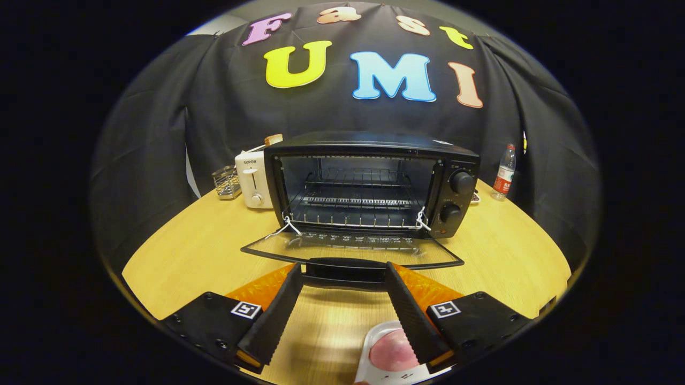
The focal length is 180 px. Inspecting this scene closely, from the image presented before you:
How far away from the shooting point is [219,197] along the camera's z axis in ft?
1.54

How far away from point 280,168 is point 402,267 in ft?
0.76

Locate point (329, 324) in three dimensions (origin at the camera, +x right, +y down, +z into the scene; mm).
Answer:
(-21, 176, 162)

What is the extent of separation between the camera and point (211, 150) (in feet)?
2.12

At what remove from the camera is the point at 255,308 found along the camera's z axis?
62 millimetres

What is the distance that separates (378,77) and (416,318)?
0.80 m

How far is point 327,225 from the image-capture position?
30.6 cm

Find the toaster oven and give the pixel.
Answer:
[369,184]

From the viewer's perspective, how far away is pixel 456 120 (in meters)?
0.58

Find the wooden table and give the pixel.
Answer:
[508,256]

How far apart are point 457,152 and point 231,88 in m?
0.95

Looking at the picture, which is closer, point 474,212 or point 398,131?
point 474,212

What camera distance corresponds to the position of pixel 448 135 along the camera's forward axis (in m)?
0.62

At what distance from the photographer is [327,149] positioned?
0.764 ft

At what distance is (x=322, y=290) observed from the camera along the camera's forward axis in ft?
0.70

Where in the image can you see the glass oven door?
(350, 248)

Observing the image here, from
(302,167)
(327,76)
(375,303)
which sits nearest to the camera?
(375,303)

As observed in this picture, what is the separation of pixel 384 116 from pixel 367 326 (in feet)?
2.41

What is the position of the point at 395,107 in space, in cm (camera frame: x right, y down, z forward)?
(19.5, -42.4, 59.7)

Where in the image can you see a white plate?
(367, 364)

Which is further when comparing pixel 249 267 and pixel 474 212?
pixel 474 212
